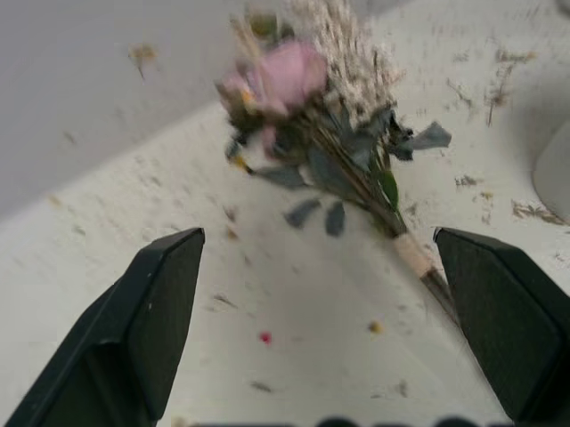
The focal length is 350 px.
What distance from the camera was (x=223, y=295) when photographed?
0.718ft

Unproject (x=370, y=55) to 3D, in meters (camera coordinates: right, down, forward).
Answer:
(0.049, -0.092, 0.201)

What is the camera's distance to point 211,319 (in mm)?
212

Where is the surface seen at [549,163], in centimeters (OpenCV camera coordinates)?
(15.5, -3.1, 20.3)

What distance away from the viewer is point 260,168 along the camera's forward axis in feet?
0.849

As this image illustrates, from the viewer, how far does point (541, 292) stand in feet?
0.215

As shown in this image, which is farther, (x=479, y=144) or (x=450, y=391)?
(x=479, y=144)

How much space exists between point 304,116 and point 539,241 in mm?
160

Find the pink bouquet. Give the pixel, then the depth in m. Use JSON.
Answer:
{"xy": [303, 90], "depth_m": 0.186}

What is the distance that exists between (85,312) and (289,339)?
0.151 meters

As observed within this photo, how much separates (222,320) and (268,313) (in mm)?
28

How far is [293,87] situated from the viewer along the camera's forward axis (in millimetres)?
185

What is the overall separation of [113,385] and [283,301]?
0.510ft

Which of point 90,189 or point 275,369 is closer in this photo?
point 275,369

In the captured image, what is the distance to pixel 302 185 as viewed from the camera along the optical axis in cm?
24.2

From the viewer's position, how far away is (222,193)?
0.849 ft

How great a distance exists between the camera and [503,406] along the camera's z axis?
0.073m
